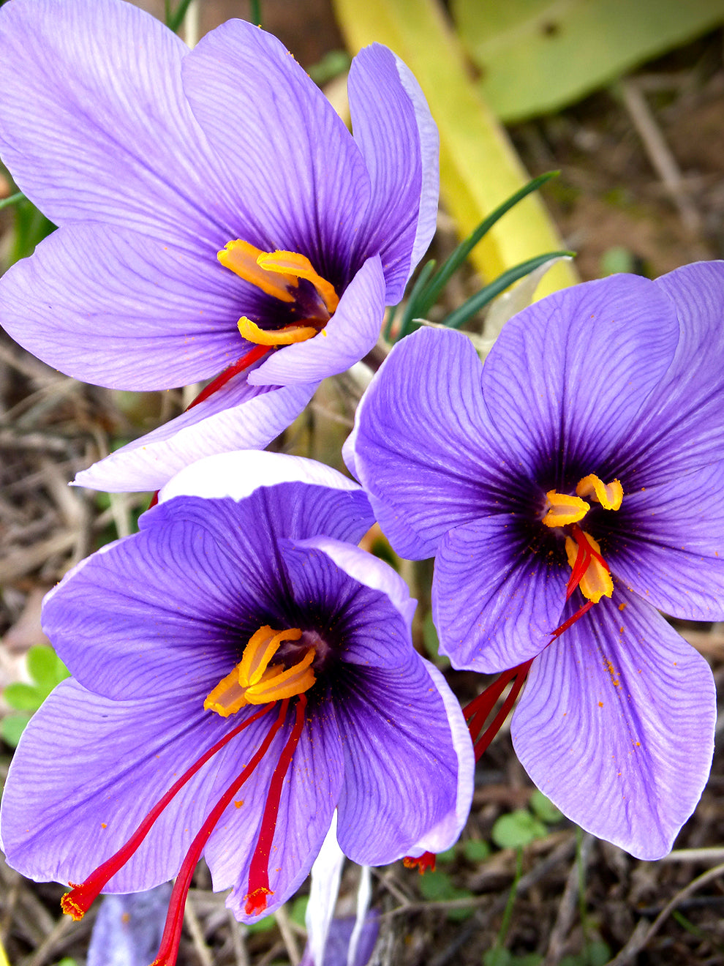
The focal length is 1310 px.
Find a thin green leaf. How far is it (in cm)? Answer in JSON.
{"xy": [472, 242], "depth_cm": 17.2}
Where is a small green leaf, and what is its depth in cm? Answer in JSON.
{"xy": [497, 289], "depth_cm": 17.8}
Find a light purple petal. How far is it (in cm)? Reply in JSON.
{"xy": [620, 724], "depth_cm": 14.1}
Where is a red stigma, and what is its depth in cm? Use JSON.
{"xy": [269, 820], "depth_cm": 14.0}
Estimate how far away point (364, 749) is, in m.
0.145
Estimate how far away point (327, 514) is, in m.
0.137
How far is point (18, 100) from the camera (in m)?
0.148
